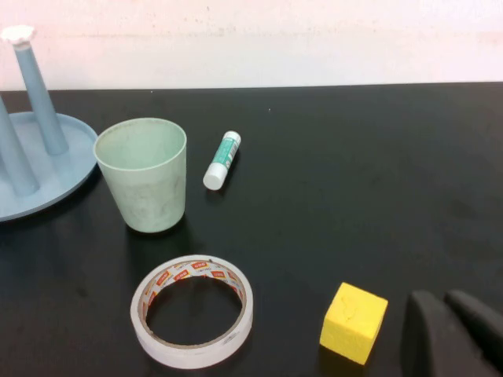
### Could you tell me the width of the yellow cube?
1.5 in.

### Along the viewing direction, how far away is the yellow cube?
13.2 in.

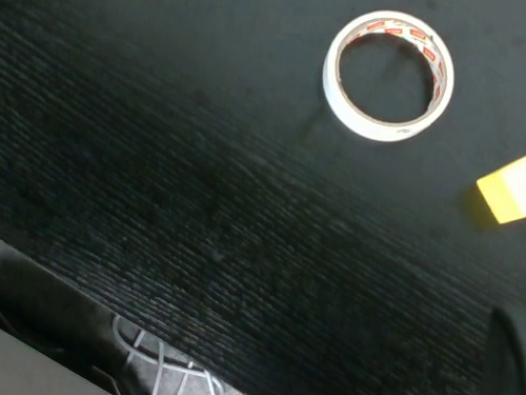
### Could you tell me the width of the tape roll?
3.8 in.

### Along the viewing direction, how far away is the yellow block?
17.3 in.

